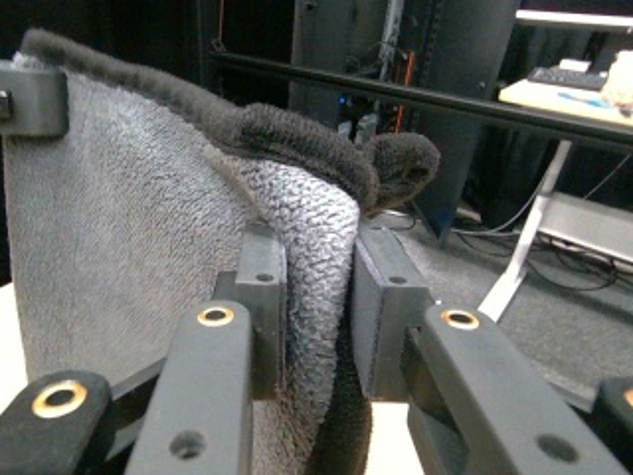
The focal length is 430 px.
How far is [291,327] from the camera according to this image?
88 millimetres

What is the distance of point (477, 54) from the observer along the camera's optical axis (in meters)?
1.399

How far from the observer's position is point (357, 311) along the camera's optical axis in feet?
0.283

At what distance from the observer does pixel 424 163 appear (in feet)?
0.349

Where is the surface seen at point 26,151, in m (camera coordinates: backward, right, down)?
(-0.168, -0.121, -0.036)

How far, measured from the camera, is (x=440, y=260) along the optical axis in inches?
69.59

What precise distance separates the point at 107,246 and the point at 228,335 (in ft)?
0.383

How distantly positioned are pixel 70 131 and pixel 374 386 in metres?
0.152

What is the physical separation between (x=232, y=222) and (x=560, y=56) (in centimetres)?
193.8

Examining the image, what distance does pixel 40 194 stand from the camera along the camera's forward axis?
17.2 centimetres

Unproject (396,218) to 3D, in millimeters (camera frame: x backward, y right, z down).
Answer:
(-2048, 367, -88)

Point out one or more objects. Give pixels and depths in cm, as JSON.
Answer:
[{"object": "towel", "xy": [157, 216], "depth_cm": 13.2}]

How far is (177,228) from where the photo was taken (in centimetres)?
12.5

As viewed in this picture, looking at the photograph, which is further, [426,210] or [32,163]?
[426,210]

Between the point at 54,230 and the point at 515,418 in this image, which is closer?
the point at 515,418

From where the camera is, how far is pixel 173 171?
13.3cm

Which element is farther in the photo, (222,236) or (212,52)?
(212,52)

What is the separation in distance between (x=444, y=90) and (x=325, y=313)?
168.2 cm
